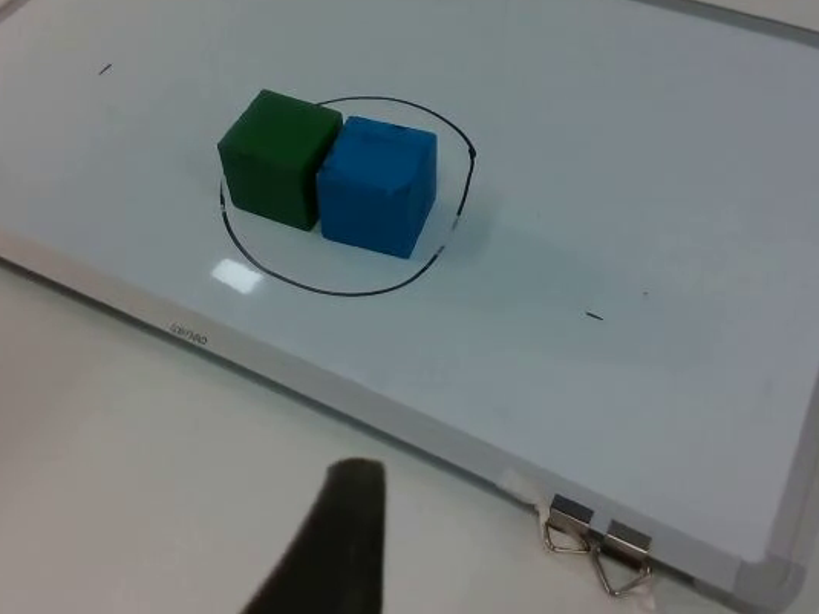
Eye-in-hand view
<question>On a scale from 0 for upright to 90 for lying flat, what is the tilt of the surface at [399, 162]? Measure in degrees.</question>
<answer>89 degrees</answer>
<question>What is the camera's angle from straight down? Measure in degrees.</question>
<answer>38 degrees</answer>
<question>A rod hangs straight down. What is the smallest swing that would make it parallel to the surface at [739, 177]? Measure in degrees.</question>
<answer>89 degrees</answer>
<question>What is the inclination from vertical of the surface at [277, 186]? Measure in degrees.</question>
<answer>2 degrees</answer>
